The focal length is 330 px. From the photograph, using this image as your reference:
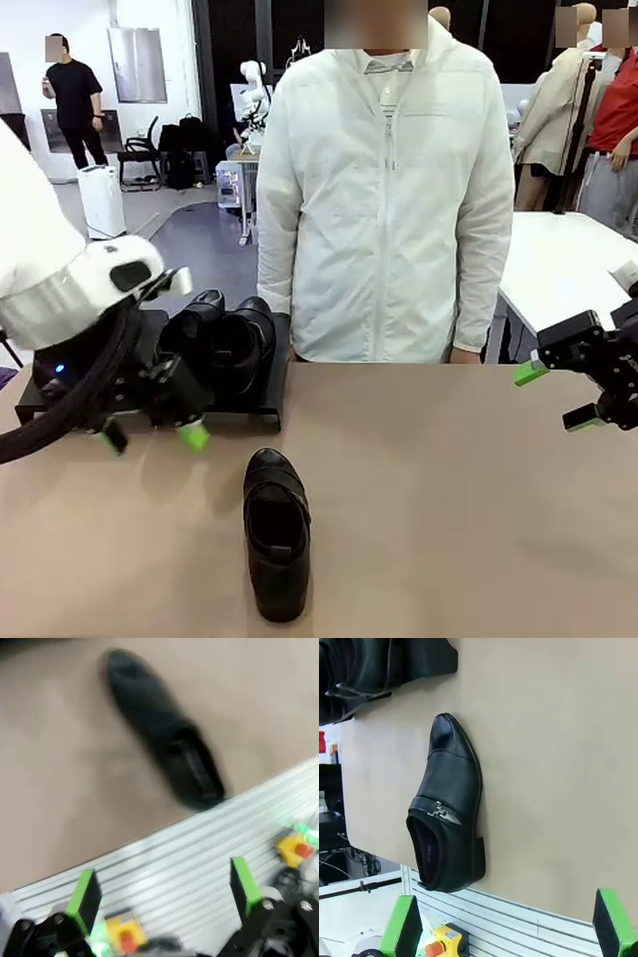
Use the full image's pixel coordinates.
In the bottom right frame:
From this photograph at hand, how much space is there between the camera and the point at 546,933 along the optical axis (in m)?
0.601

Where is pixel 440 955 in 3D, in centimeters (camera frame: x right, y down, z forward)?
(-10.1, 39.6, 76.7)

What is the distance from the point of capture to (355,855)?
3128 mm

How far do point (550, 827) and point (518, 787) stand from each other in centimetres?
7.2

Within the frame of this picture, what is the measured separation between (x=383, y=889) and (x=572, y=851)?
967mm

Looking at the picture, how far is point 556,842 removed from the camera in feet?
1.344

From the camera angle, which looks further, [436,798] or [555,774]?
[436,798]

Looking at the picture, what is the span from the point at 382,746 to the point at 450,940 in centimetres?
48.6

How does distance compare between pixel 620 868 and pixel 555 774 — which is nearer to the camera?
pixel 620 868

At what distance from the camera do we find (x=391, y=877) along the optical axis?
123.1cm

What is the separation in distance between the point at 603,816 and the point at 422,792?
265mm

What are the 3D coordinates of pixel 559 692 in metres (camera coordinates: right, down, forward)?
(0.098, -0.130, 0.387)

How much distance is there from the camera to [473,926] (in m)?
0.767

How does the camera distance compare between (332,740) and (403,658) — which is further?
(332,740)

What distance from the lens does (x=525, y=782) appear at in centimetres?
43.8

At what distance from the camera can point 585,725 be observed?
1.199ft

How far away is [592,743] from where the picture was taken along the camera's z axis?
0.362m
